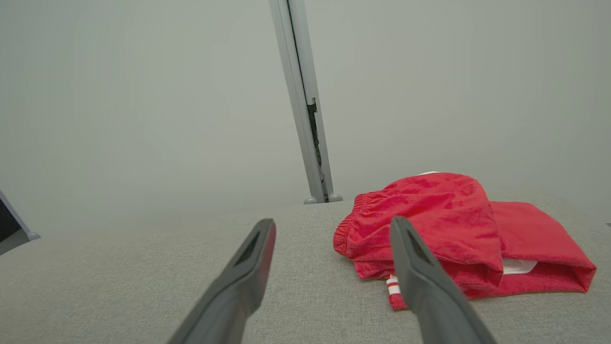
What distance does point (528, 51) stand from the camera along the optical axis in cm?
60.4

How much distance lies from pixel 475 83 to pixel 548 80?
0.538ft

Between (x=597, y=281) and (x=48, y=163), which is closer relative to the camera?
(x=597, y=281)

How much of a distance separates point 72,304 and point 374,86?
671 millimetres

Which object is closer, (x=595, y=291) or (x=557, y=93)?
(x=595, y=291)

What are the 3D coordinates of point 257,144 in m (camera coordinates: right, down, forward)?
(-0.125, -0.071, 0.773)

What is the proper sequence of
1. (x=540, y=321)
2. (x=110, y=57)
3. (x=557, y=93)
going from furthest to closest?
(x=110, y=57) > (x=557, y=93) > (x=540, y=321)

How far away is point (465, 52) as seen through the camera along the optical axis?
2.063 feet

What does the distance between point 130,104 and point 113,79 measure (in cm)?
6.7

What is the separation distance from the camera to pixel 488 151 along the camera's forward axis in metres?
0.695

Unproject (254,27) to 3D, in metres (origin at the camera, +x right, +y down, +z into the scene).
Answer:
(-0.113, -0.319, 0.677)

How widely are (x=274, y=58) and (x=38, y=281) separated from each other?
598 mm

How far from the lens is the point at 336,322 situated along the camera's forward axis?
253 mm

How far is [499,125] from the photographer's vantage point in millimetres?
669

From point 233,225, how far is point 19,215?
965 millimetres

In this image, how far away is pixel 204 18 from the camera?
2.247 feet

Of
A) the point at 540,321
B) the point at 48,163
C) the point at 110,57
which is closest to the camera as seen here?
the point at 540,321

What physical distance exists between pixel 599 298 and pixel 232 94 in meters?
0.744

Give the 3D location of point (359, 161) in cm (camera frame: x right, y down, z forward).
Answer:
(14.2, -2.9, 75.9)

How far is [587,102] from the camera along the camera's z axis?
615 millimetres

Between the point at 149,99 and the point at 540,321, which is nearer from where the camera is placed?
the point at 540,321

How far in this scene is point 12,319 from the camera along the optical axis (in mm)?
351

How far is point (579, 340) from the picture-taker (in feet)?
0.631
